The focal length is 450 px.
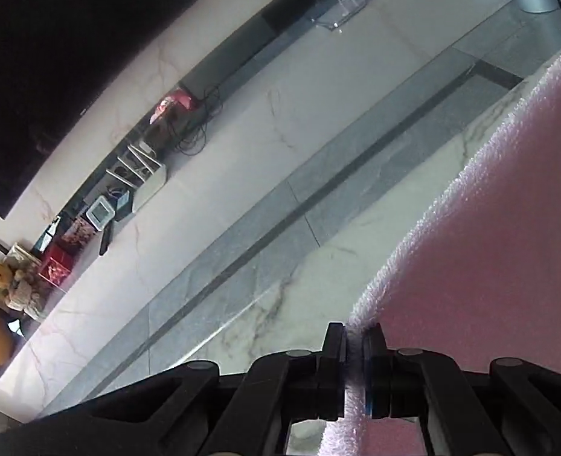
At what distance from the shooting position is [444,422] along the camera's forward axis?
69mm

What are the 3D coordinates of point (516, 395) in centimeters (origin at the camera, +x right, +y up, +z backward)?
(4.4, -3.2, -7.3)

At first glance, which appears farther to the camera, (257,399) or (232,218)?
(232,218)

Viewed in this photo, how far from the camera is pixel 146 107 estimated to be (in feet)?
5.43

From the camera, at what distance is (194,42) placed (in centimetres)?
155.6

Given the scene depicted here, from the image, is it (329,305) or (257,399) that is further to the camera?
(329,305)

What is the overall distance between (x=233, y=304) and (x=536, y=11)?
145.3 cm

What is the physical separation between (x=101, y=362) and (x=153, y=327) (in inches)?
16.14

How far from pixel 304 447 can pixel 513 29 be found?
4.860ft

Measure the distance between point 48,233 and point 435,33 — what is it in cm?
180.4

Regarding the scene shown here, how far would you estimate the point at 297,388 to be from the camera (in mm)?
102

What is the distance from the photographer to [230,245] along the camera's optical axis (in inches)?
65.00

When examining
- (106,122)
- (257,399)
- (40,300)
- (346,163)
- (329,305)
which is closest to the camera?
(257,399)

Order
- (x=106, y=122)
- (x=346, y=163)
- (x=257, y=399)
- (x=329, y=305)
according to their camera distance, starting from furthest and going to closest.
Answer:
(x=106, y=122), (x=346, y=163), (x=329, y=305), (x=257, y=399)

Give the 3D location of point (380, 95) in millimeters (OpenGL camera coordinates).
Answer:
(352, 481, -1551)

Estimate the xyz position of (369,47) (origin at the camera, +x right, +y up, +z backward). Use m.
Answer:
(0.291, 0.622, -1.442)

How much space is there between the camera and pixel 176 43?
5.073 feet

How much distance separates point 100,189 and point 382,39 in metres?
1.25

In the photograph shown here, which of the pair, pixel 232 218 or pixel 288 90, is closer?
pixel 288 90

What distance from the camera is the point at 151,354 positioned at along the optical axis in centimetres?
161.4

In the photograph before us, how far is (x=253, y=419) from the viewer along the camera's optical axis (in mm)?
76

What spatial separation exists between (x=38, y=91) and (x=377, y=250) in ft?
4.66

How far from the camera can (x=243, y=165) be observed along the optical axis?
1599 millimetres
